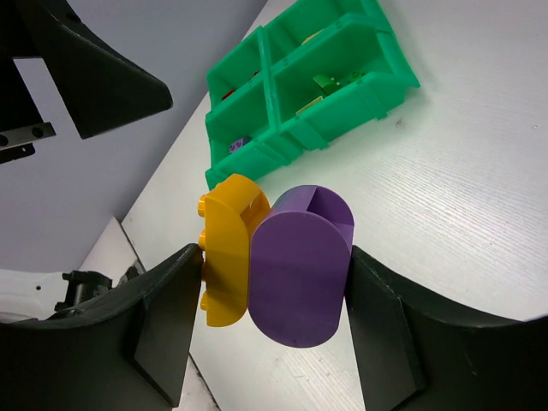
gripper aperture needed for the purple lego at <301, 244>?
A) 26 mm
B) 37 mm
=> B
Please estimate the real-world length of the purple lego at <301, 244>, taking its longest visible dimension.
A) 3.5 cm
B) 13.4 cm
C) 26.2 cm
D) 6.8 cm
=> D
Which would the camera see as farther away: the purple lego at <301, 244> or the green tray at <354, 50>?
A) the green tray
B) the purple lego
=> A
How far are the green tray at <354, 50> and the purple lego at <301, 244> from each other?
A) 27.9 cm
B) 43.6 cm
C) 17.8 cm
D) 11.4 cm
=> B
